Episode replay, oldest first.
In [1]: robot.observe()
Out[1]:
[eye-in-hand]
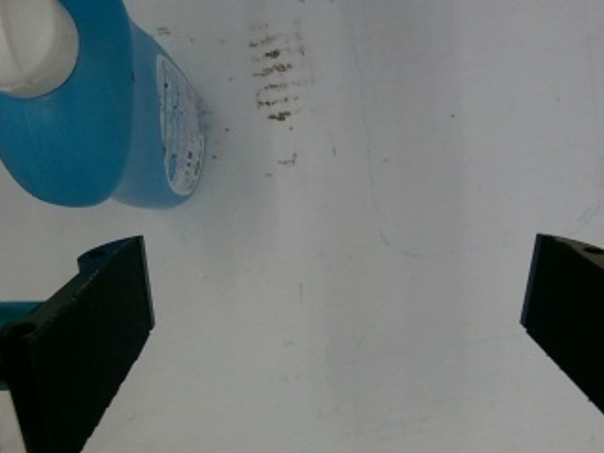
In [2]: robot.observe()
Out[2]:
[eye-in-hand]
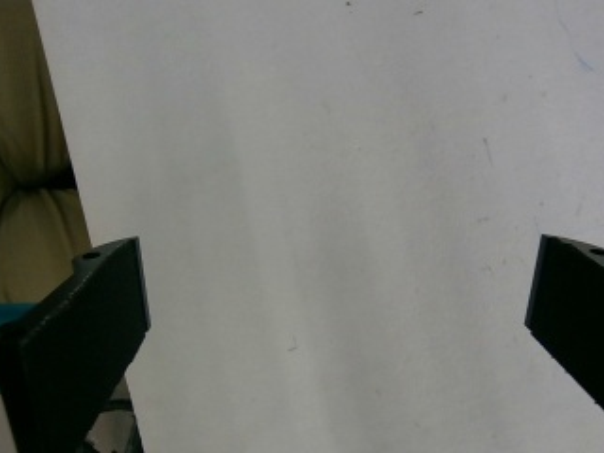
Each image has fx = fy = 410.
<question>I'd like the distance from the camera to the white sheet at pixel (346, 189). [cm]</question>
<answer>23.8 cm</answer>
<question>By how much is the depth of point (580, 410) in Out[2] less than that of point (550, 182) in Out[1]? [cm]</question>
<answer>9.3 cm</answer>
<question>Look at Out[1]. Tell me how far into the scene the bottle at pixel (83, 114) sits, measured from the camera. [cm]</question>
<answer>13.6 cm</answer>
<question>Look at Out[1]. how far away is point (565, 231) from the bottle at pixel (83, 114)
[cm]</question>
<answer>33.4 cm</answer>
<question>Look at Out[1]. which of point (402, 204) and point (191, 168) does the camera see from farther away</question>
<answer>point (402, 204)</answer>
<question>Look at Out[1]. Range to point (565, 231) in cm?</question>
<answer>32.0 cm</answer>
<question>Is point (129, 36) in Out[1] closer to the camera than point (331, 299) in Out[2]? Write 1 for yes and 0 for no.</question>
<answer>1</answer>
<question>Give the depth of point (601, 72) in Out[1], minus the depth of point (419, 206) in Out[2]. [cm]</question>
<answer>8.2 cm</answer>
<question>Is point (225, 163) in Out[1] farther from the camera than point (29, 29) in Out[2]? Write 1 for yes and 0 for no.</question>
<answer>0</answer>
